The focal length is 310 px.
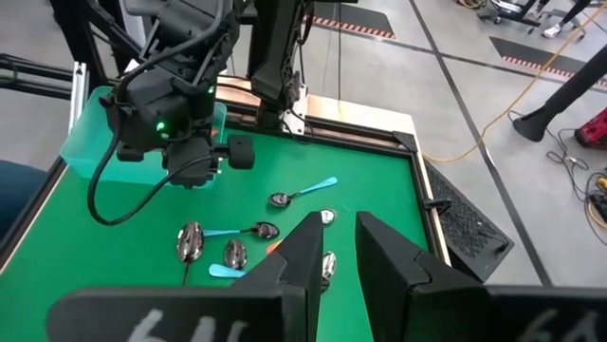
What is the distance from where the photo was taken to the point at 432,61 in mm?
2910

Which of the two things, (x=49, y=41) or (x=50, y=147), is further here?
(x=49, y=41)

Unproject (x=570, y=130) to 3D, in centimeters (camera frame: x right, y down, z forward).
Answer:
(236.4, -37.8, 274.3)

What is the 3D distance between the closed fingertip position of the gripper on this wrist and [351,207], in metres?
0.563

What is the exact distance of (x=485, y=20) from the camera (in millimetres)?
3879

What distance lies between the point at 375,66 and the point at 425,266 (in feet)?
9.117

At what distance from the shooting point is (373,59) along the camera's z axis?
2.686 m

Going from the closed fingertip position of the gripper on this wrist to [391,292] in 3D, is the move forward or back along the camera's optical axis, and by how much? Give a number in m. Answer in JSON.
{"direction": "back", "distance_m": 0.038}

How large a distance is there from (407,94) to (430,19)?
1.612 metres

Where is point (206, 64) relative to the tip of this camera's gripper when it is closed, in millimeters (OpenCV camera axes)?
(-121, -138, 229)

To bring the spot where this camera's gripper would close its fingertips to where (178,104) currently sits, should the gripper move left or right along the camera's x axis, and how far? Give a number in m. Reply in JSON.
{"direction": "left", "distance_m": 0.150}

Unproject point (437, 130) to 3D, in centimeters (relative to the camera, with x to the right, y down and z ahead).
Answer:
(97.2, -31.3, 229.2)

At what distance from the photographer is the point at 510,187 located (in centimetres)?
210.1

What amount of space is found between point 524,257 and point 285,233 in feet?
5.851

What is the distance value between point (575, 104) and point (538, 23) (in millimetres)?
1503

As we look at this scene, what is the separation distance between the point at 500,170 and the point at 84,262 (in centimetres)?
243.5

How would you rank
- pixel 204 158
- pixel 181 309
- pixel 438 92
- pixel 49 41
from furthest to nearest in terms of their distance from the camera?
pixel 438 92
pixel 49 41
pixel 204 158
pixel 181 309

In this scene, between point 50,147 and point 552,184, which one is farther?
point 552,184

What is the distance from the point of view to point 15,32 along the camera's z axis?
1.780 meters

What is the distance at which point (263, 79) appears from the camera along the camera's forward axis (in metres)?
0.624

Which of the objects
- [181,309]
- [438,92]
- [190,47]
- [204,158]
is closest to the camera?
[181,309]

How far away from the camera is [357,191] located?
2.276 ft

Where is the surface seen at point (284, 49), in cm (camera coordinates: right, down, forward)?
(-4.3, -23.0, 57.8)

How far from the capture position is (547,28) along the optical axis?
3970 mm

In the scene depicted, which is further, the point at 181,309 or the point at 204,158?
the point at 204,158

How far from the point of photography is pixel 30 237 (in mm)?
478

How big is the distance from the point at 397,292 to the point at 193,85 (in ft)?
1.077
